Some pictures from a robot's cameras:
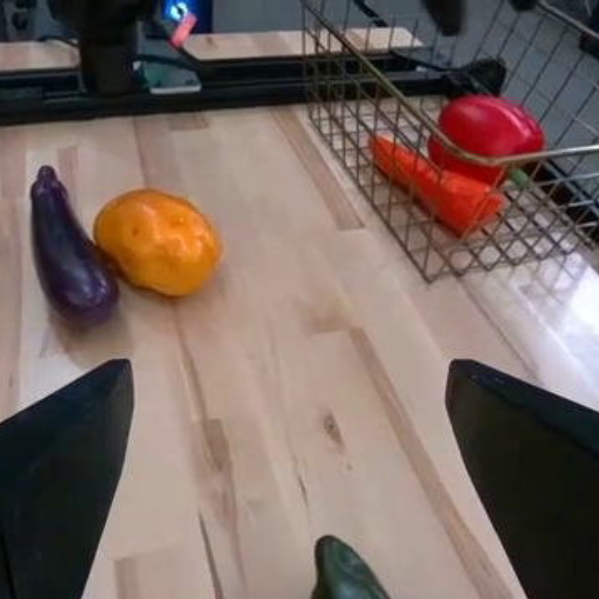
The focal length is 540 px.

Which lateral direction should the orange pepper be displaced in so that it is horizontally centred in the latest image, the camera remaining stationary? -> Left
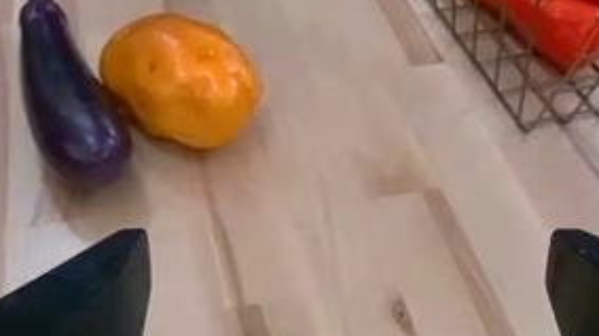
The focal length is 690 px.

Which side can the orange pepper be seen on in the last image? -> Right
